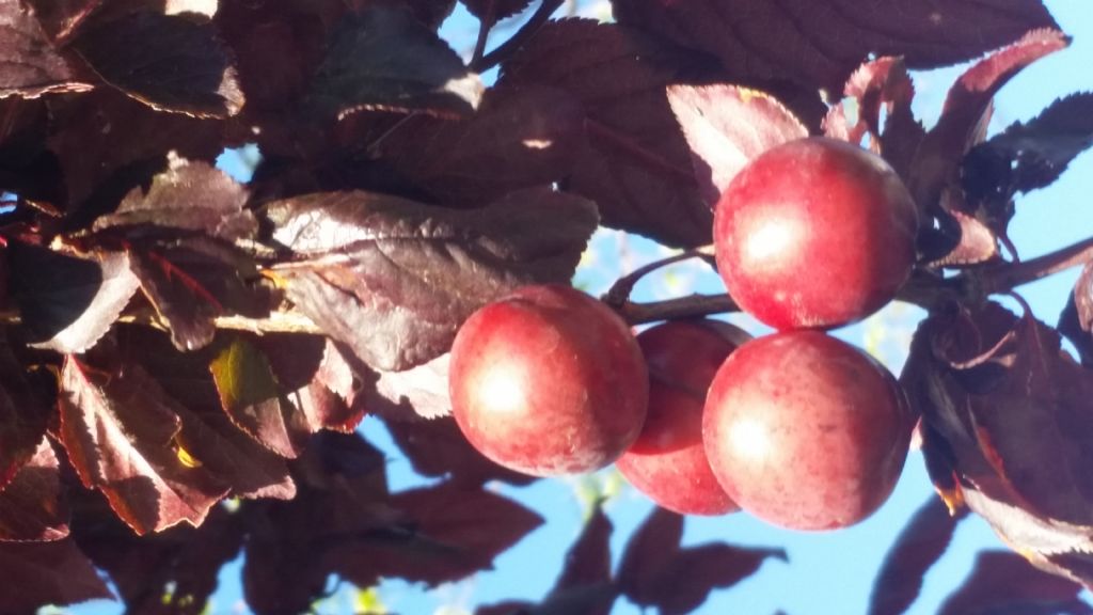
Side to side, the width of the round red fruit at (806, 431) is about 3 centimeters.
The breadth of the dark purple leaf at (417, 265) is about 2 centimeters.
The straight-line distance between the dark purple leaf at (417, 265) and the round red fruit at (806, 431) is 6 centimeters.
